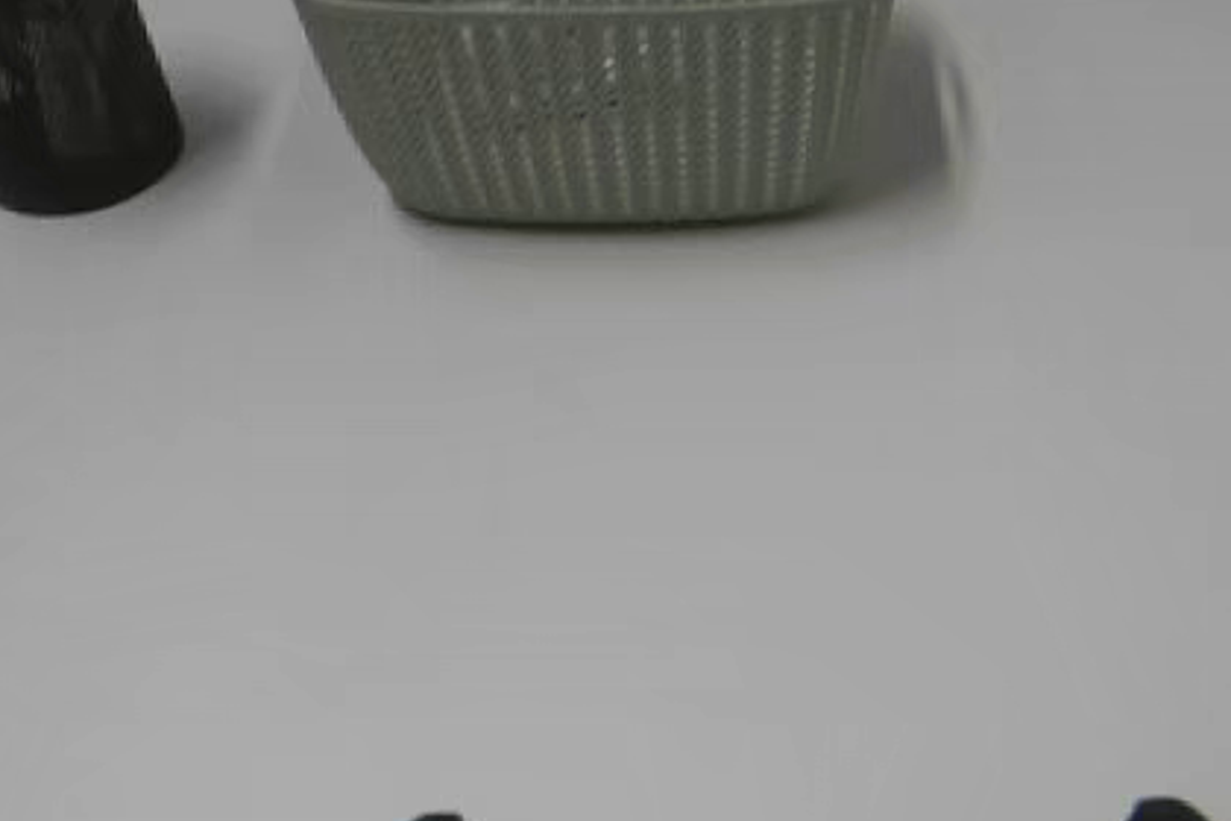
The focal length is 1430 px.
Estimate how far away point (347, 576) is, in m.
0.41
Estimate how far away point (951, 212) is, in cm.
50.4
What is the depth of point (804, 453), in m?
0.44
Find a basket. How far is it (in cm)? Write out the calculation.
Location: (505, 98)
Edges: (335, 98), (863, 98)
Size in the image = 863 − 335 = 528 px
True size ≈ 16.8 cm
Depth = focal length × true size ÷ size in the image = 1430 × 16.8 ÷ 528 = 45.5 cm
